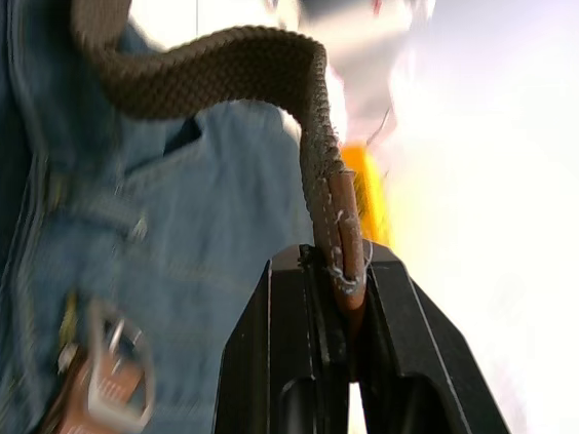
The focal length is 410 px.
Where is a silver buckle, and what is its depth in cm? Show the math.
Position in the image: (124, 419)
Edges: (120, 432), (122, 315)
Size in the image = √((122 − 120)² + (432 − 315)²) = 117 px
Real size ≈ 4.8 cm
Depth = focal length × real size / size in the image = 410 × 4.8 / 117 = 16.8 cm
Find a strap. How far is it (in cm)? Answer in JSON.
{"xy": [254, 64], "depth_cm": 12.4}
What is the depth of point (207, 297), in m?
0.249
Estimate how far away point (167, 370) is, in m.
0.202
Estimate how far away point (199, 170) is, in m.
0.261
